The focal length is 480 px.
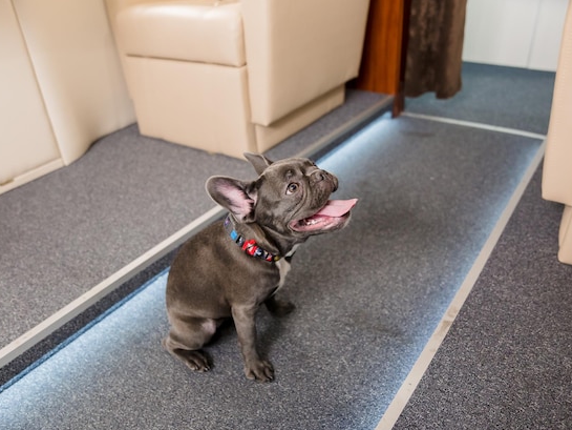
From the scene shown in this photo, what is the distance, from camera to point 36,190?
1.86 metres

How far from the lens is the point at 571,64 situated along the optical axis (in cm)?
114

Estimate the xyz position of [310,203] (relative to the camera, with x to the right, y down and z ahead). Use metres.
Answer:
(0.05, -0.02, 0.96)

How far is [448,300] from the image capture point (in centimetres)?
137

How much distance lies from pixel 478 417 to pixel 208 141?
1.48 m

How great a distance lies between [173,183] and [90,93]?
667 millimetres

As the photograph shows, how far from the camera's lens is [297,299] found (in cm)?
141

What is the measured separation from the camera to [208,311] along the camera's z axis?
3.68 feet

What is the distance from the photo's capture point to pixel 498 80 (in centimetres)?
302

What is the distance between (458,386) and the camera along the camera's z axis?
3.44 ft

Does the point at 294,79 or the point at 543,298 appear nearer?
the point at 543,298

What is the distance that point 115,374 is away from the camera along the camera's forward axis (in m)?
1.21

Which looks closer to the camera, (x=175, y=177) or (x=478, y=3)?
(x=175, y=177)

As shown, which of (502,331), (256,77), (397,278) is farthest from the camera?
(256,77)

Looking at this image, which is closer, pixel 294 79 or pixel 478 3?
pixel 294 79

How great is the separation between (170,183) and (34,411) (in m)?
0.95

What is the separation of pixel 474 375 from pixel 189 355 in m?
0.68

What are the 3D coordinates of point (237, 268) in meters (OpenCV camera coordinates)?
(-0.11, 0.12, 1.04)

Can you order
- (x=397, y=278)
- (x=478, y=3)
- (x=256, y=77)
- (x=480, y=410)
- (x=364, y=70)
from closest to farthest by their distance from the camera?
(x=480, y=410)
(x=397, y=278)
(x=256, y=77)
(x=364, y=70)
(x=478, y=3)

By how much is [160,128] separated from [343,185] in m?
0.88

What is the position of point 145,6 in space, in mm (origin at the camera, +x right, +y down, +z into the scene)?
(-573, -846, 1931)

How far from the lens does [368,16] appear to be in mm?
2367

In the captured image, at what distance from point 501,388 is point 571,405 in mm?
135
